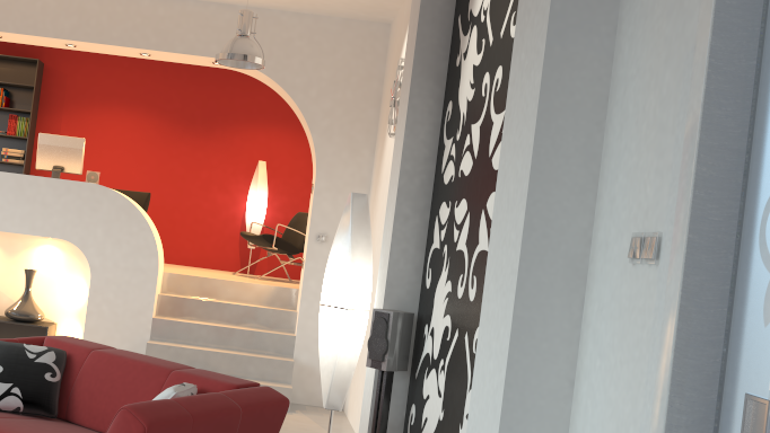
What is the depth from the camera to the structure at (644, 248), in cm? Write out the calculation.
Opposite edges: (628, 248), (660, 248)
True size parallel to the image plane ~ 7.9 cm
Size in the image = 660 - 628 = 32 px
Focal length ~ 1000 px
Depth = focal length * true size / size in the image = 1000 * 7.9 / 32 = 246.9 cm
